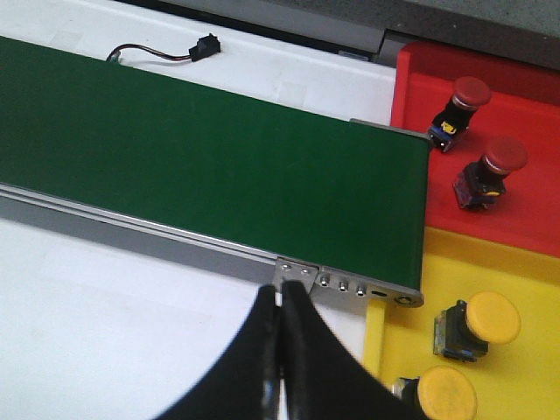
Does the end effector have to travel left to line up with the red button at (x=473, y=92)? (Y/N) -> N
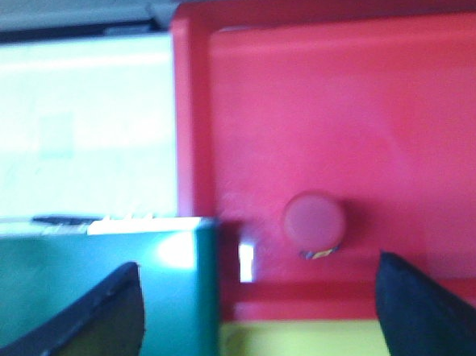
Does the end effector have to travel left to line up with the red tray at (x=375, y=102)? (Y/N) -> N
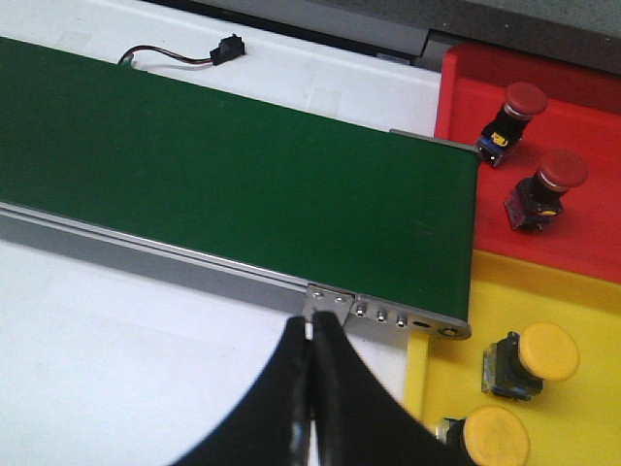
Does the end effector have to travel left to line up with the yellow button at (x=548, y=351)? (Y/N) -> N
